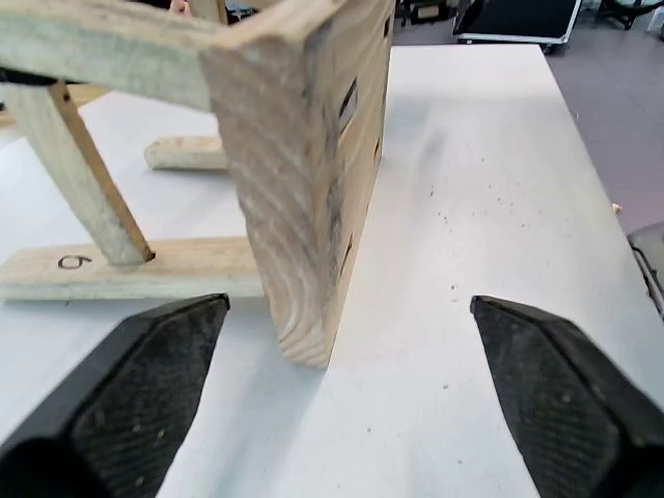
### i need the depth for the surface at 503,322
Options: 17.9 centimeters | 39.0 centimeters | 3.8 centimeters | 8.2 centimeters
8.2 centimeters

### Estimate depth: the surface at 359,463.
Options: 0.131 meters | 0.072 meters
0.131 meters

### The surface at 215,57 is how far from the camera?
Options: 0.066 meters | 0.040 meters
0.066 meters

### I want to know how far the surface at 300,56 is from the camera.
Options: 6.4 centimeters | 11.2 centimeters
6.4 centimeters

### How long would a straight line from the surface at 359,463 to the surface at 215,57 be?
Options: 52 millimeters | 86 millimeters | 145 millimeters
145 millimeters

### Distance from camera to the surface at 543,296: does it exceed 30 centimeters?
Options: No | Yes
No

